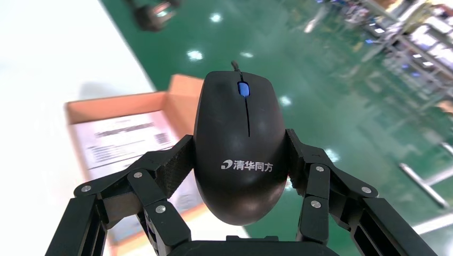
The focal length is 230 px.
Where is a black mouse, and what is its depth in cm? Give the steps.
Pixel: (243, 133)
Edges: (195, 146), (286, 142)
Size in pixels = √((286 - 195)² + (146 - 142)²) = 91 px
True size ≈ 5.5 cm
Depth = focal length × true size / size in pixels = 230 × 5.5 / 91 = 13.9 cm
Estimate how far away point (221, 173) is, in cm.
12.5
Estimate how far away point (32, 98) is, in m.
0.390
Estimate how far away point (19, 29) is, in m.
0.478
